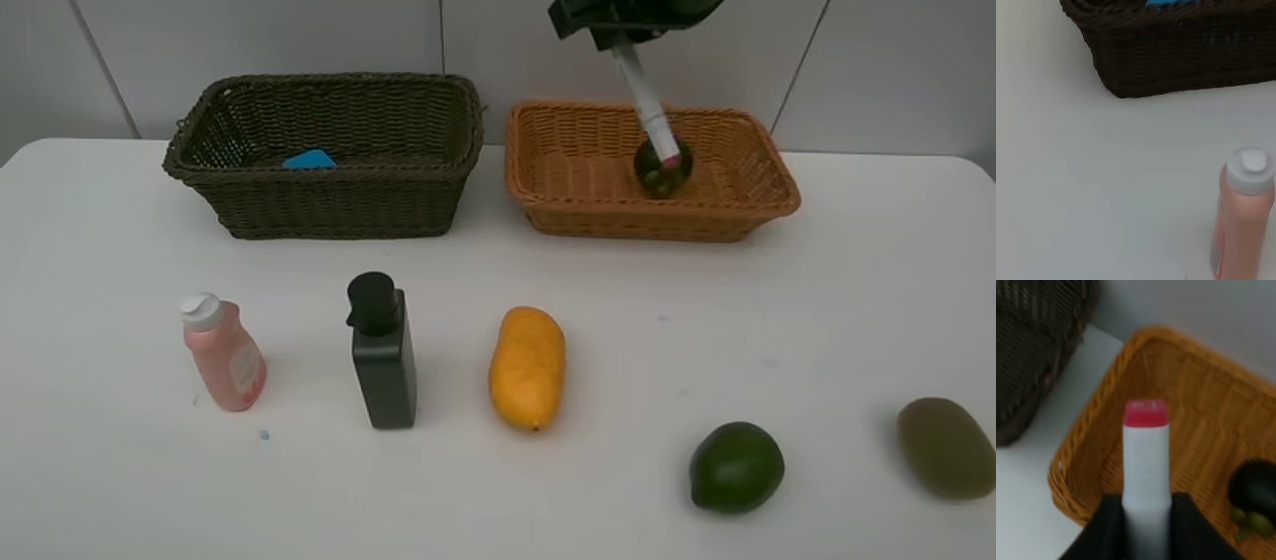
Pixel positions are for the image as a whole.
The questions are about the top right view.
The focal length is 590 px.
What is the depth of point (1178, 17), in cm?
47.9
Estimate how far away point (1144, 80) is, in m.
0.55
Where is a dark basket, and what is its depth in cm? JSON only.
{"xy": [1236, 52], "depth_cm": 53.2}
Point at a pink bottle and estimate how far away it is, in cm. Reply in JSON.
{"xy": [1245, 231], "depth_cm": 36.5}
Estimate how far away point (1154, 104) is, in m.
0.56
